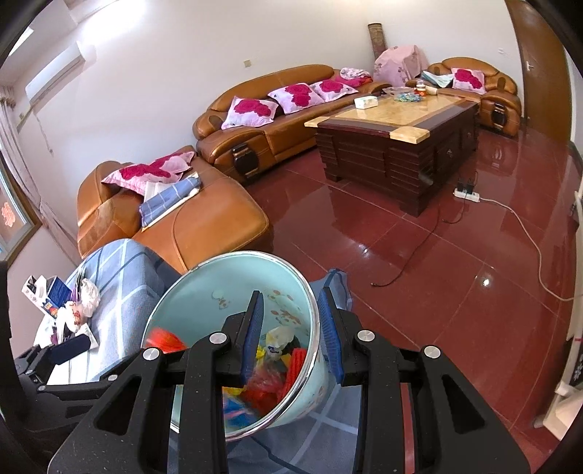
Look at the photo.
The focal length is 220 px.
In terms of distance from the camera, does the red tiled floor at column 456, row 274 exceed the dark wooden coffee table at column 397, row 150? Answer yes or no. no
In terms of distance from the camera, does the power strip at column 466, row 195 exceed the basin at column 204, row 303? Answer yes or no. yes
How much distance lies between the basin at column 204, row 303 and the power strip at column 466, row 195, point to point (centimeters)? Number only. 136.4
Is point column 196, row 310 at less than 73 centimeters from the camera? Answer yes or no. yes
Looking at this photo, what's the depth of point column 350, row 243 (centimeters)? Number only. 106.5
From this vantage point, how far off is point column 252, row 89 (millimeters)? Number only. 2050
